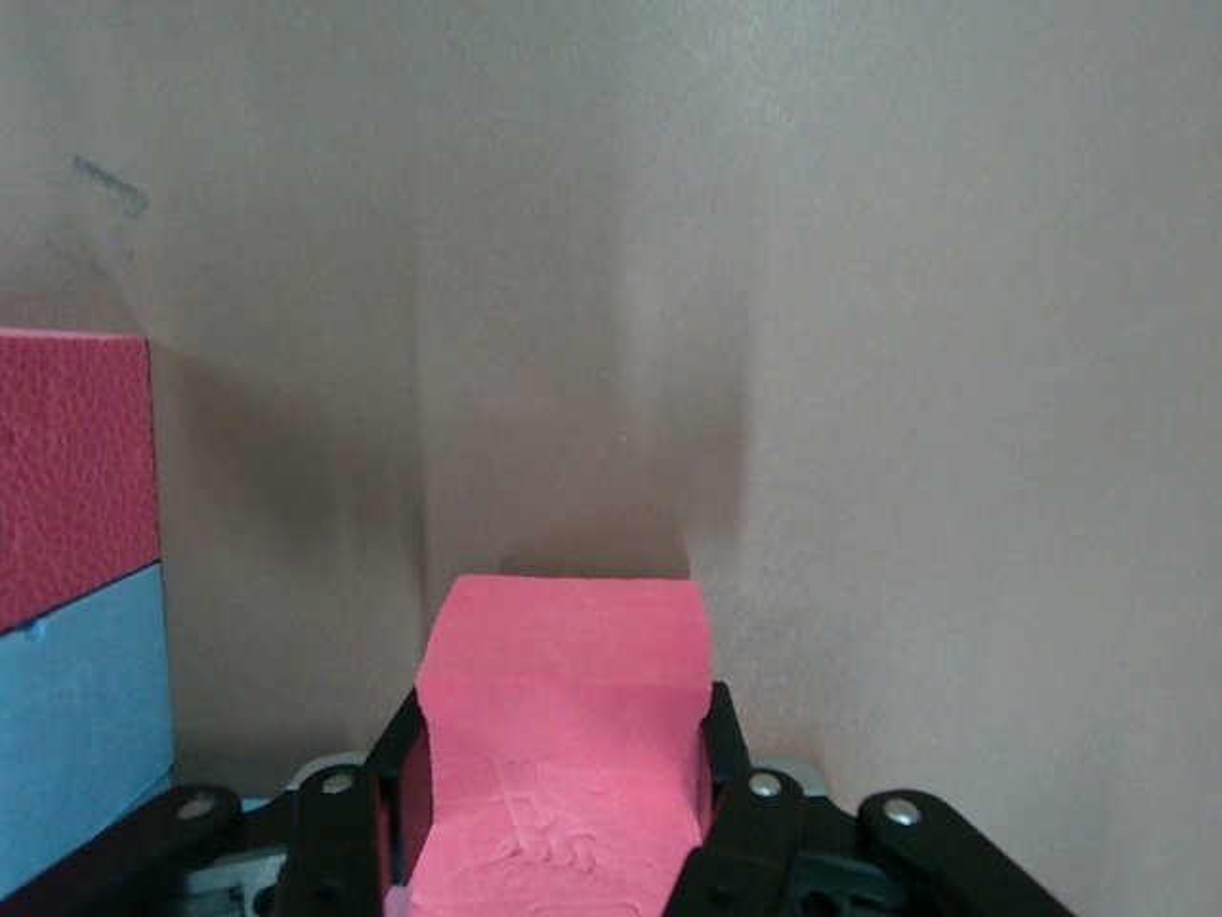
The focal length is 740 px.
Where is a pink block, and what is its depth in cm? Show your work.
Position in the image: (79, 476)
Edge pixels: (79, 335), (79, 597)
Span in the image = 597 - 335 = 262 px
Physical span ≈ 5.9 cm
Distance from the camera = focal length × physical span / span in the image = 740 × 5.9 / 262 = 16.7 cm
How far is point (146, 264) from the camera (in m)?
0.18
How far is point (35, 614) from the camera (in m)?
0.15
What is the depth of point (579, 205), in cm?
18.2
